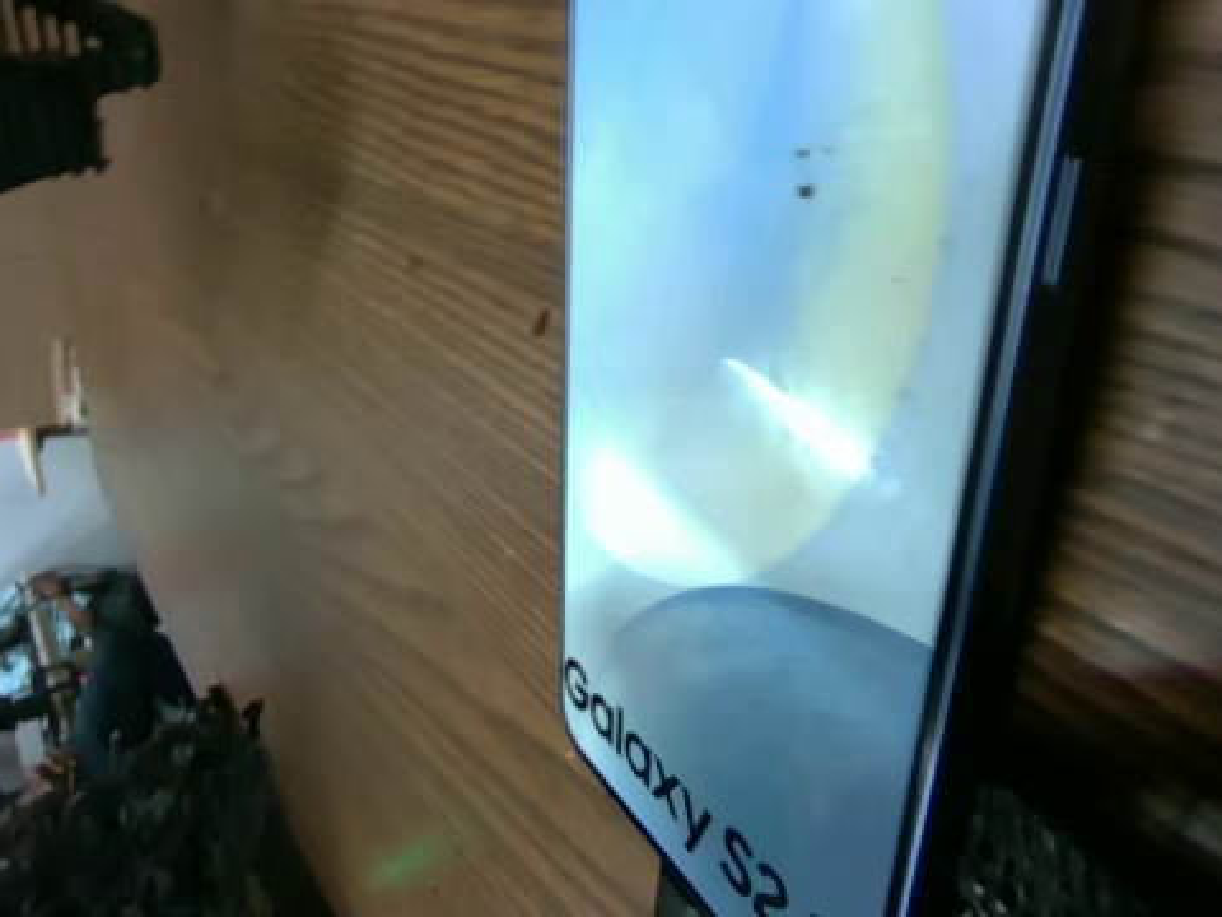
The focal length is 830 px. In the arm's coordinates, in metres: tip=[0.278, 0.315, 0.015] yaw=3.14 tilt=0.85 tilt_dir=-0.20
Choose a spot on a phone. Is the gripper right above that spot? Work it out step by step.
Phone: at (836, 151)
Where the gripper would land: (718, 691)
Error right in the image ≈ 0.012 m
Error up in the image ≈ 0.066 m
Image right, in the arm's axes = (cos(yaw), sin(yaw)) = (cos(3.14), sin(3.14)) = (-1.000, 0.002)
Image up, in the arm's axes = (-sin(yaw), cos(yaw)) = (-0.002, -1.000)
Move = error right * image right + error up * image up = 0.012 * (-1.000, 0.002) + 0.066 * (-0.002, -1.000) = (-0.012, -0.066) m
Goal = tip + move = (0.278, 0.315) + (-0.012, -0.066) = (0.266, 0.249) m
Distance to move = sqrt((-0.012)^2 + (-0.066)^2) = 0.067 m
Lined up (within 0.02 m)? 0.067 >= 0.02, so no
